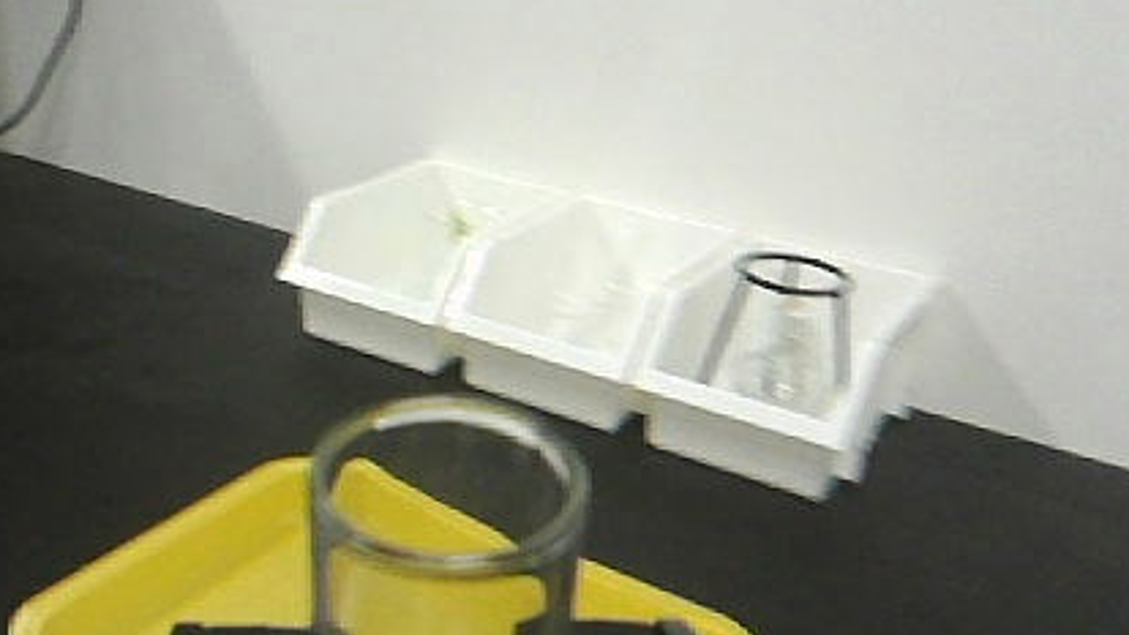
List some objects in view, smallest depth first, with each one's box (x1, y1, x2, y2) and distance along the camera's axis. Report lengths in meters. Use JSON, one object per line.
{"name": "white plastic bin", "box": [638, 259, 935, 499], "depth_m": 0.961}
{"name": "white plastic bin", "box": [447, 199, 734, 431], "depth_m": 1.165}
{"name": "white plastic bin", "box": [278, 161, 570, 373], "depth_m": 1.188}

